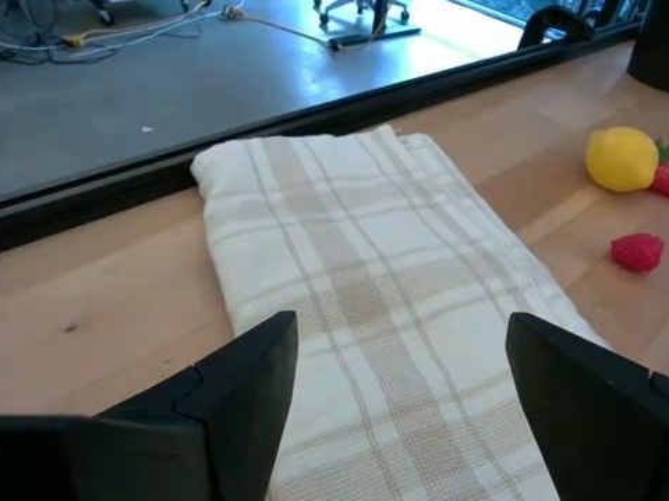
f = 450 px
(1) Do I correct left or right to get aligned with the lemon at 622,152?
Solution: Right for the lemon at 622,152.
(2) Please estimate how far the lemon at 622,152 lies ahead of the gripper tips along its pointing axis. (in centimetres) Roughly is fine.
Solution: Looks like 23 centimetres.
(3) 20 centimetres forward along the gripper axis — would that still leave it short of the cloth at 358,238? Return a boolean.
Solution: false
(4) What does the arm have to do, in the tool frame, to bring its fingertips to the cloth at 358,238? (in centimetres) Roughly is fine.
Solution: Go 1 centimetre to the left, 2 centimetres down and 14 centimetres forward.
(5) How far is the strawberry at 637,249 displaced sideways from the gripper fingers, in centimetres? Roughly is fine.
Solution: 16 centimetres to the right, more or less.
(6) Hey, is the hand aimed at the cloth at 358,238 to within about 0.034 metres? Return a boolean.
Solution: true
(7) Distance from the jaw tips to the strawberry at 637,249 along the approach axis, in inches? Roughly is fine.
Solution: Around 6 inches forward.
